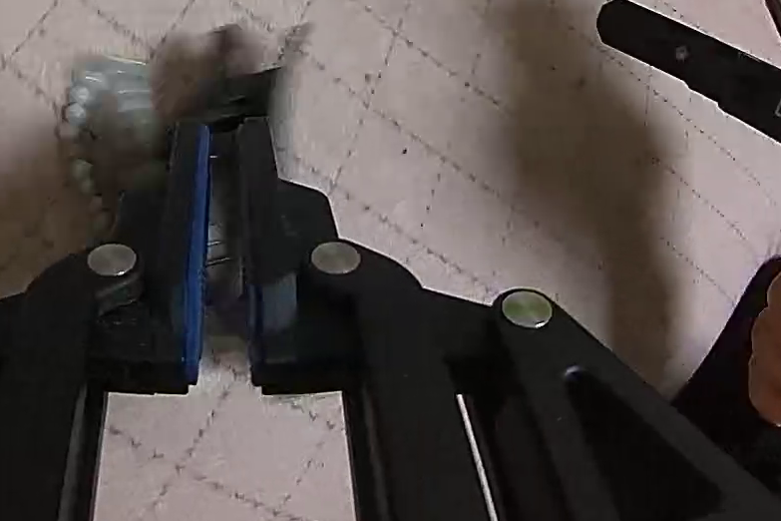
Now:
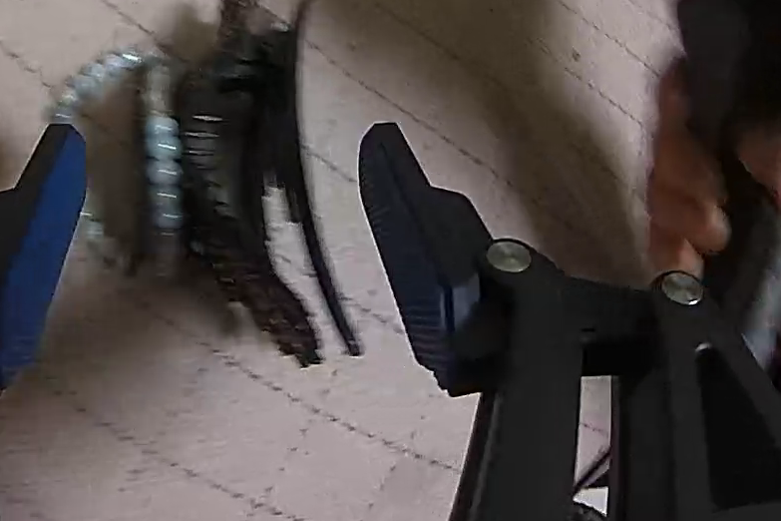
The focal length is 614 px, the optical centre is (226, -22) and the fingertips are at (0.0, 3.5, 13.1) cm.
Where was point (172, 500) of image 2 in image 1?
[197, 510]
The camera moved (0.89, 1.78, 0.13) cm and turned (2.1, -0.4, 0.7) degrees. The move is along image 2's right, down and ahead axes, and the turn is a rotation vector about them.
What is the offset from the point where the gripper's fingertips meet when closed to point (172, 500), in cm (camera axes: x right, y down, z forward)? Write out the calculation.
Match in image 1: (197, 510)
Lens distortion: too large to triangulate
Depth ≈ 11.5 cm
Right of the camera ≈ -1.4 cm
Down from the camera ≈ 13.5 cm
Offset = (right, down, depth) − fingertips = (-1.4, 13.5, 11.5) − (0.0, 3.5, 13.1) = (-1.4, 10.0, -1.6) cm
Between the fingers? no
